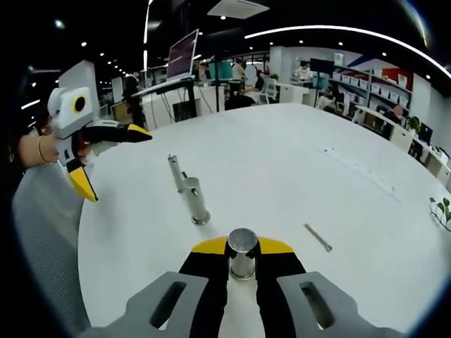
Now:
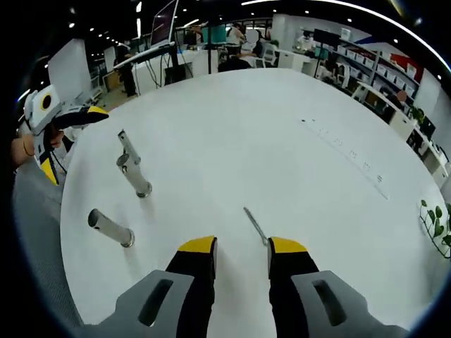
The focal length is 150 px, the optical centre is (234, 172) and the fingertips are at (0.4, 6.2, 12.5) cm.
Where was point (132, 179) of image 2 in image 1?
[195, 203]
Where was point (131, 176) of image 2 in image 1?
[196, 200]
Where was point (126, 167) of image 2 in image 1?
[195, 191]
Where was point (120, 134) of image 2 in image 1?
[170, 158]
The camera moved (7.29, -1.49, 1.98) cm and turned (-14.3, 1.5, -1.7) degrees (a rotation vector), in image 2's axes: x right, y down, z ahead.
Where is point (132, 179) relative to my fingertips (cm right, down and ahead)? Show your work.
Match in image 1: (195, 203)
Lens distortion: too large to triangulate
Estimated depth: about 14.8 cm
Right of the camera: about -12.2 cm
Down from the camera: about 0.8 cm
Offset = (right, down, depth) - fingertips = (-12.2, 0.8, 14.8) - (0.4, 6.2, 12.5) = (-12.6, -5.4, 2.3) cm
Between the fingers? no
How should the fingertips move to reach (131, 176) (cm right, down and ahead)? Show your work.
Match in image 1: (196, 200)
Lens distortion: too large to triangulate
Estimated depth: about 14.3 cm
Right of the camera: about -12.0 cm
Down from the camera: about 0.5 cm
Offset = (right, down, depth) - fingertips = (-12.0, 0.5, 14.3) - (0.4, 6.2, 12.5) = (-12.4, -5.7, 1.8) cm
Between the fingers? no
